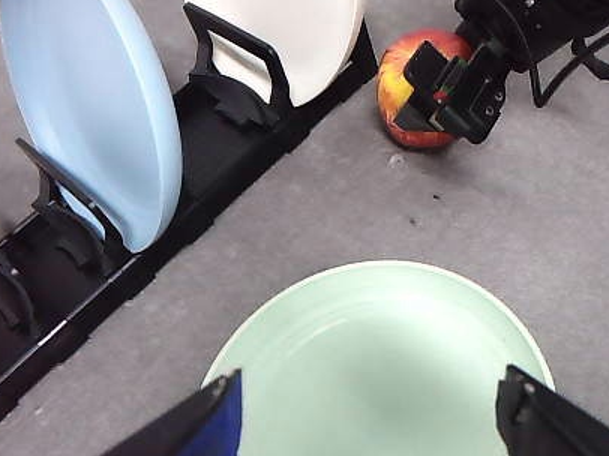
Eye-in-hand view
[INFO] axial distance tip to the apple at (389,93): 340 mm.
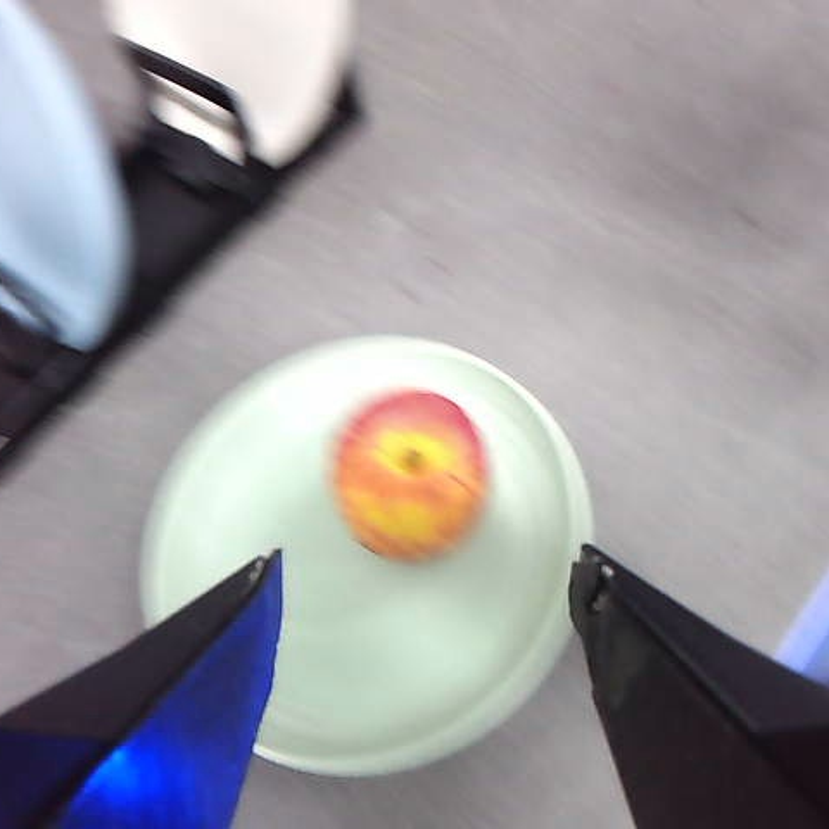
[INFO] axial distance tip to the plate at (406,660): 171 mm.
